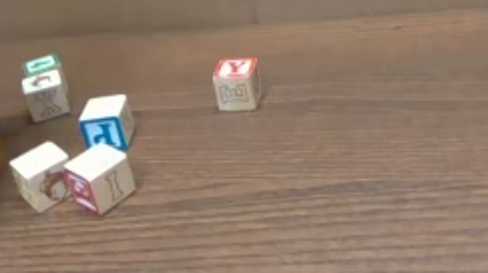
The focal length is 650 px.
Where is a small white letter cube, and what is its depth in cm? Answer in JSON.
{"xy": [39, 167], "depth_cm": 42.5}
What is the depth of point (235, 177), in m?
0.433
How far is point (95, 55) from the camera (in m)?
0.652
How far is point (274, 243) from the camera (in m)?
0.369
